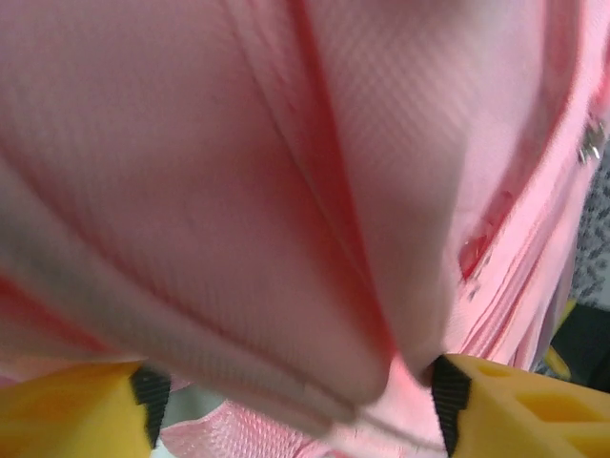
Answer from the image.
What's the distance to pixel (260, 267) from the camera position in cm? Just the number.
8.6
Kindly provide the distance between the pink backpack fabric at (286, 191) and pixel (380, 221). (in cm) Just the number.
2.3
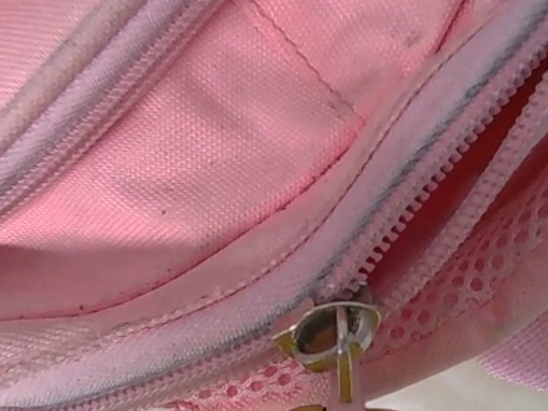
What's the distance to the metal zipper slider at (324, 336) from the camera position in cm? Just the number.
10.2
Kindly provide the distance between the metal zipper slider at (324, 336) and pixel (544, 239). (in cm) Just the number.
4.9
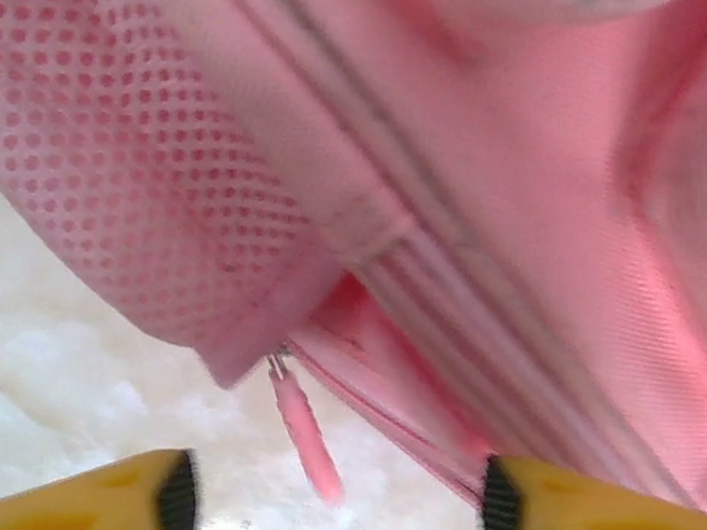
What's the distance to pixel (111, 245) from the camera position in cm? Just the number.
9.2
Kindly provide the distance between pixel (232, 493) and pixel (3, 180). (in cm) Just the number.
10.9
